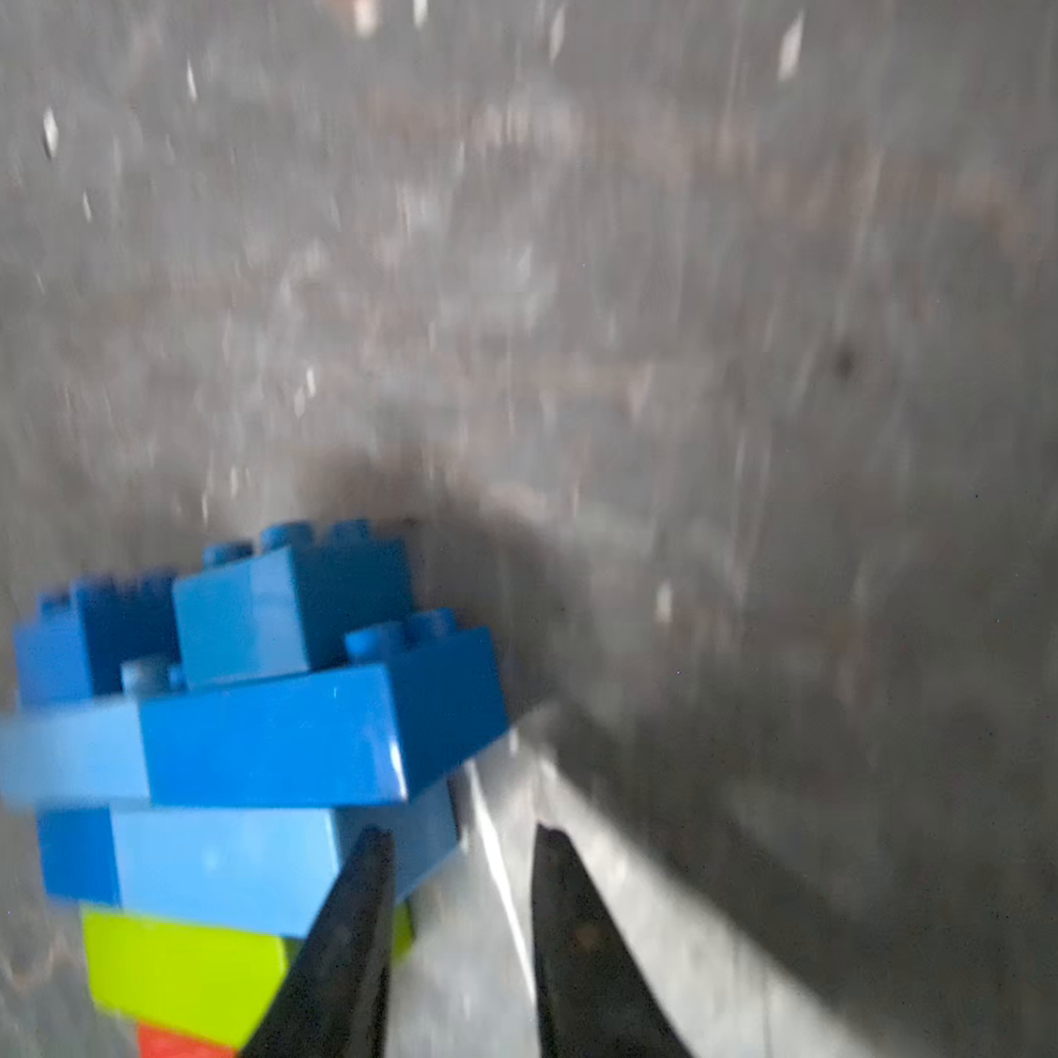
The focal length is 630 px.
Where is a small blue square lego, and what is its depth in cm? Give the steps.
Pixel: (267, 614)
Edge pixels: (175, 616), (410, 580)
Span in the image = sqrt((410 - 175)^2 + (616 - 580)^2) = 238 px
Real span: about 4.2 cm
Depth = focal length * real span / span in the image = 630 * 4.2 / 238 = 11.1 cm
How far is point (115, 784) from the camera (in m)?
0.122
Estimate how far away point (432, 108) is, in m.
0.122
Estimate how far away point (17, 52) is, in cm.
20.3
